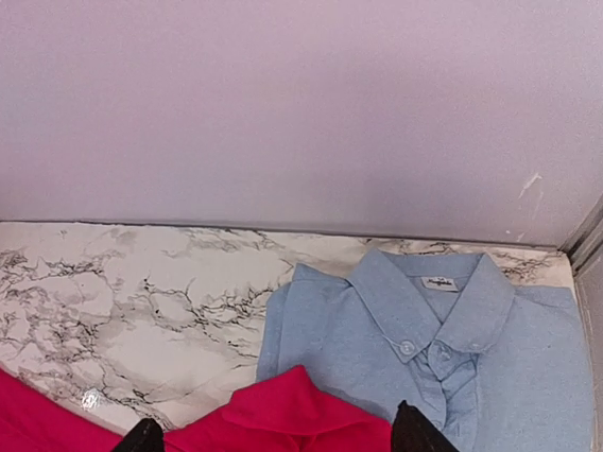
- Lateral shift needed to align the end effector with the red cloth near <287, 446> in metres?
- Right 0.014 m.
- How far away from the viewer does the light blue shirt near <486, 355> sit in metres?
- 0.242 m.
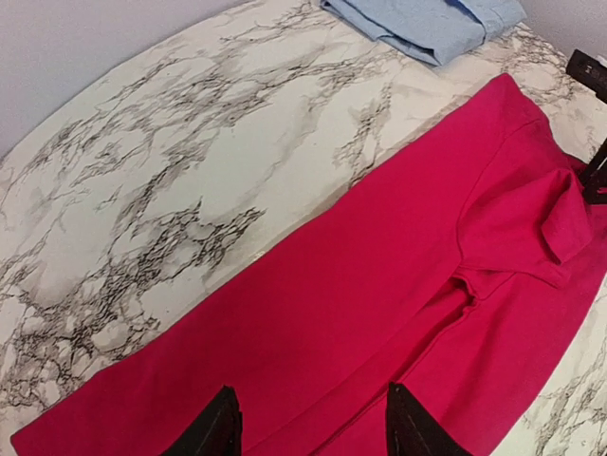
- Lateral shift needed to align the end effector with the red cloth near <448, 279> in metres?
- Right 0.101 m.
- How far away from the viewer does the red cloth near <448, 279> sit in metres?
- 0.221 m.
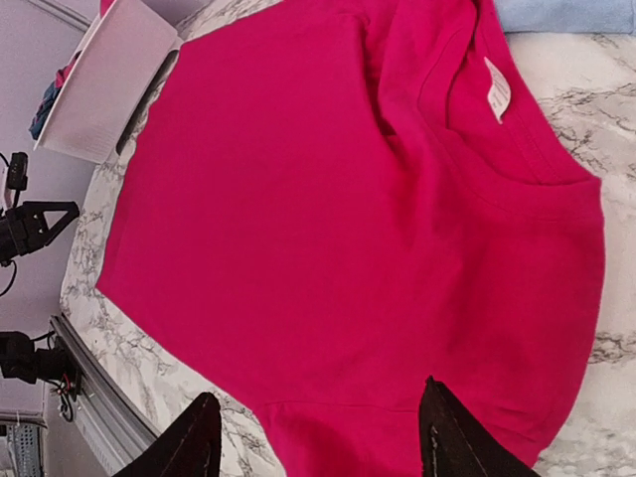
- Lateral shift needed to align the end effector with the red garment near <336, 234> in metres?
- Right 0.019 m.
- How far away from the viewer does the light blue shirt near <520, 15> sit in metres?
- 0.178 m.
